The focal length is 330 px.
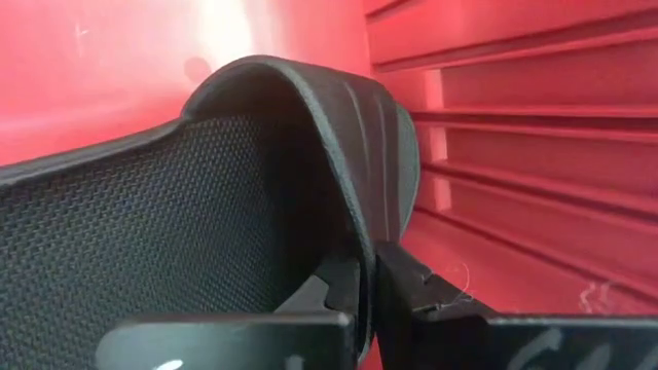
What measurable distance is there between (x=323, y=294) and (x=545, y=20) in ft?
0.428

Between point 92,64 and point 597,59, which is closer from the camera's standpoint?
point 597,59

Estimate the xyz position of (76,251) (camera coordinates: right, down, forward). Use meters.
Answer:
(-0.073, 0.018, 0.096)

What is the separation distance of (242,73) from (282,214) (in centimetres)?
5.7

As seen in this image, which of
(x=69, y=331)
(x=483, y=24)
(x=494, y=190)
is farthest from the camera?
(x=494, y=190)

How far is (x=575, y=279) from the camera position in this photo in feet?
0.464

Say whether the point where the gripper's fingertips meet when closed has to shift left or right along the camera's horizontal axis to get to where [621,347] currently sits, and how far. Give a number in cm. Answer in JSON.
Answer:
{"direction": "right", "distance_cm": 2.1}

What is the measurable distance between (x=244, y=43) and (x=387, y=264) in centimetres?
17.6

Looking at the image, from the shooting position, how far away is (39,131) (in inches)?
6.52

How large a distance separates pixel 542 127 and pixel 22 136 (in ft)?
0.788

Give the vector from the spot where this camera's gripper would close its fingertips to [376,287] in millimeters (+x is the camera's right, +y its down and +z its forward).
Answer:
(2, 7, -24)

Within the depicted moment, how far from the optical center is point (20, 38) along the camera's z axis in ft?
0.516

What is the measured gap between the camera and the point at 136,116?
184mm

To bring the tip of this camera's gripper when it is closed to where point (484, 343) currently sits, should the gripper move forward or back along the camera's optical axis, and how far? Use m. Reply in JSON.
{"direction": "back", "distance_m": 0.071}

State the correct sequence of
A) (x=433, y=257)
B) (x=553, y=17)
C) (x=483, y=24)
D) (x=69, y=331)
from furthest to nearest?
(x=433, y=257), (x=483, y=24), (x=553, y=17), (x=69, y=331)

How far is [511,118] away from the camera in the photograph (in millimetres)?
149

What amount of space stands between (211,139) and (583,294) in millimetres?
163

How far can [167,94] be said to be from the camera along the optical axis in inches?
7.43

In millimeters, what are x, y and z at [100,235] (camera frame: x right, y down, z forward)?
(-69, 14, 99)

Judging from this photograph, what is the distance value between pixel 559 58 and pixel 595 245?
74 millimetres

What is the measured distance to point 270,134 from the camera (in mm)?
126

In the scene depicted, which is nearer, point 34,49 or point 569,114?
point 569,114

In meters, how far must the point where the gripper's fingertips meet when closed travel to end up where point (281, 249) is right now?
0.040

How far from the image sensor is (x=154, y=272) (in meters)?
0.110

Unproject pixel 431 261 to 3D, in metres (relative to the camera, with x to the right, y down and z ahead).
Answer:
(0.068, 0.050, 0.224)

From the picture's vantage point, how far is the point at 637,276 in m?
0.119
